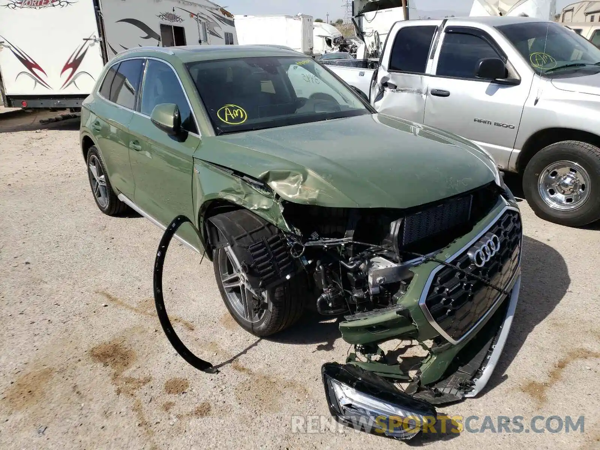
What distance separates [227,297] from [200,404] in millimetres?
811

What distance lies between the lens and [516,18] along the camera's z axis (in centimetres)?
559

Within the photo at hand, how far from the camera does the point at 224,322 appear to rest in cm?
345

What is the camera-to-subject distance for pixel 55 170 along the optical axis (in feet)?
25.9

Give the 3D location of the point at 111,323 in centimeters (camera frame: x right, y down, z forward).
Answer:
(-143, 74, 349)

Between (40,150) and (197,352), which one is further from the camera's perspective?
(40,150)

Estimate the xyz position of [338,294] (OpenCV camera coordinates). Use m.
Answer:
(0.22, 0.40, 2.67)

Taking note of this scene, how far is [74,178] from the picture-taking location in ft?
24.1

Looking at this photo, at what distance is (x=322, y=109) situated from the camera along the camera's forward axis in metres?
3.84

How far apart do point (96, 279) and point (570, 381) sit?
147 inches

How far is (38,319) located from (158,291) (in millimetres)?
1377

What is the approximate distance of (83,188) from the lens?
681cm

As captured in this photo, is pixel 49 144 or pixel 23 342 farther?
pixel 49 144

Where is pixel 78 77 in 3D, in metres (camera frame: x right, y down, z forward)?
(-5.24, -3.48, 10.91)

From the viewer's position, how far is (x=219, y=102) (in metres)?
3.46

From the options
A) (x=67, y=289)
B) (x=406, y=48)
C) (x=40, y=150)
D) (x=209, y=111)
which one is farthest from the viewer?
(x=40, y=150)

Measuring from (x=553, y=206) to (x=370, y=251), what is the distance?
10.4ft

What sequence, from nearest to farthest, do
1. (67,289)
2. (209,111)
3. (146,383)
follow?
(146,383)
(209,111)
(67,289)

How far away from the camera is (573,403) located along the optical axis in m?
2.54

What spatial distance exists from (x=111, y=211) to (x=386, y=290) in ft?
13.1

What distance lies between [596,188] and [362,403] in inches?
137

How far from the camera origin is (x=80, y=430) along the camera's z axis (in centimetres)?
253

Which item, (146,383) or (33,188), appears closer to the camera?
(146,383)
